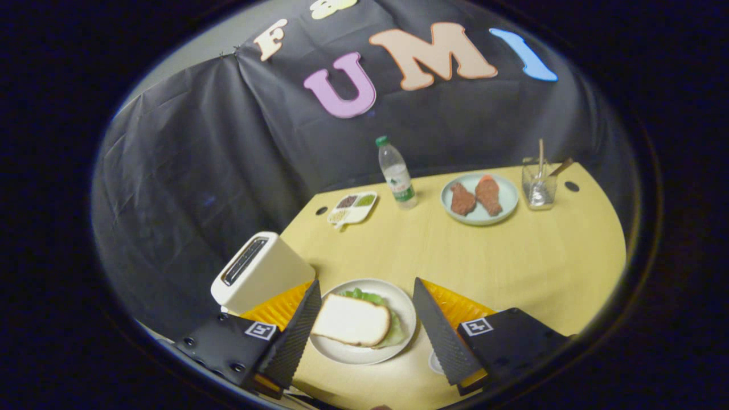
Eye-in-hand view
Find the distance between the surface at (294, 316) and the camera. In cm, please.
Roughly 8.5 cm
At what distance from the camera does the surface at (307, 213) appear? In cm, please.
Roughly 73.6 cm
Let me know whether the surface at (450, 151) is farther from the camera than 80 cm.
No
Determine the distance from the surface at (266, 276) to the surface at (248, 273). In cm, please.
Roughly 4.2 cm
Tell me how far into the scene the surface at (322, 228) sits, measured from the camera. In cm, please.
Roughly 60.4 cm
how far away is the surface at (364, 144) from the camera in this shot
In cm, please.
Roughly 69.8 cm
